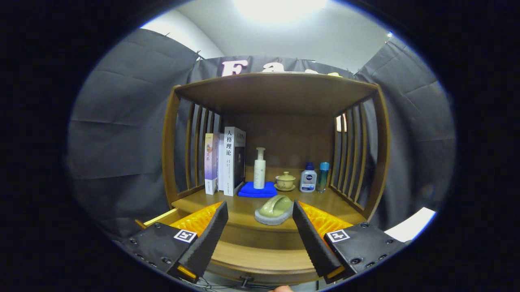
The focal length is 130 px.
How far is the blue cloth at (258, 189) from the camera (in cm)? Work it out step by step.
Real size: about 12.9 cm
Edge pixels: (240, 189), (276, 189)
Size in the image = 276 - 240 = 36 px
Distance from the camera = focal length * real size / size in the image = 130 * 12.9 / 36 = 46.6 cm
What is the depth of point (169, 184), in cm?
29.8
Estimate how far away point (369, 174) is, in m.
0.782
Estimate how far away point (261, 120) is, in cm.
60.3
